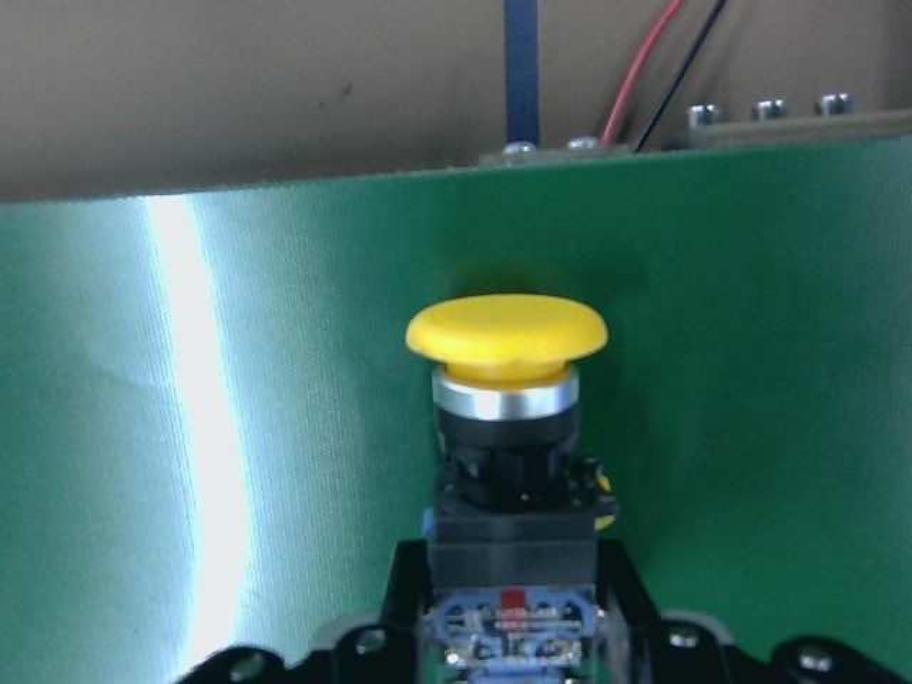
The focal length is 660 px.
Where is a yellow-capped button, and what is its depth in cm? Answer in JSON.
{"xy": [495, 341], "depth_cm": 12.7}
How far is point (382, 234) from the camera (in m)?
0.147
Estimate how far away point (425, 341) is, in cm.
13.3
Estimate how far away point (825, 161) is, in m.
0.139
